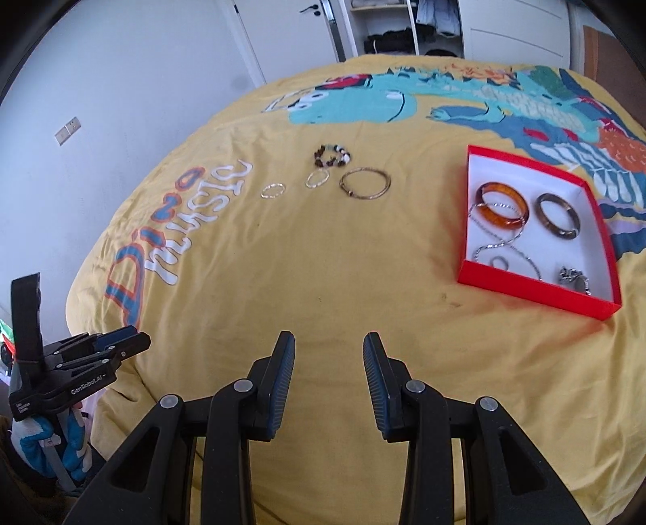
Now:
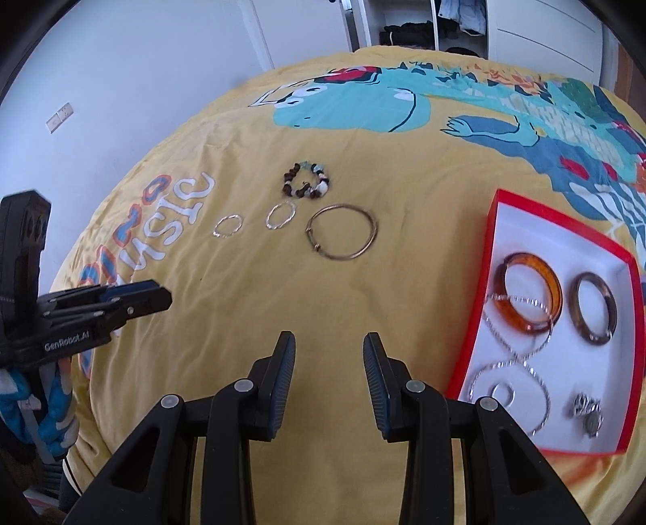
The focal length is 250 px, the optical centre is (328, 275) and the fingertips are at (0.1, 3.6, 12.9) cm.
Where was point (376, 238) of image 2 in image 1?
[391, 185]
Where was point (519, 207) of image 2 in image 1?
[486, 156]
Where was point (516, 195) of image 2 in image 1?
[483, 148]
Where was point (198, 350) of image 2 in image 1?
[268, 266]
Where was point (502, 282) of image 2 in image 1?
[480, 199]
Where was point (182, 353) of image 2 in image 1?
[251, 273]
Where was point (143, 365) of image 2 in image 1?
[208, 294]
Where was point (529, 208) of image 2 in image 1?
[494, 155]
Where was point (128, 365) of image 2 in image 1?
[189, 299]
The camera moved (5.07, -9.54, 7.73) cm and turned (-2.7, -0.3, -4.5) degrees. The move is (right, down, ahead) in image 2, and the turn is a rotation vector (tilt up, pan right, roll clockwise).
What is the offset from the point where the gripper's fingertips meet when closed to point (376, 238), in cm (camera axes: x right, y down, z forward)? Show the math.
Match in image 1: (391, 185)
Lens distortion: too large to triangulate
Depth by eye: about 22.9 cm
Right of the camera: about 4.5 cm
Down from the camera: about -3.5 cm
From the fingertips = (right, down, depth) - fingertips = (4.5, -3.5, 22.9) - (0.1, 3.6, 12.9) = (4.4, -7.1, 10.0) cm
Is that point where the fingertips would close? no
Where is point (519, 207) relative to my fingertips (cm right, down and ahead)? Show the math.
Match in image 1: (486, 156)
Lens distortion: too large to triangulate
Depth by eye: about 18.1 cm
Right of the camera: about 18.2 cm
Down from the camera: about -6.5 cm
From the fingertips = (right, down, depth) - fingertips = (18.2, -6.5, 18.1) - (0.1, 3.6, 12.9) = (18.1, -10.1, 5.2) cm
Is that point where the fingertips would close? no
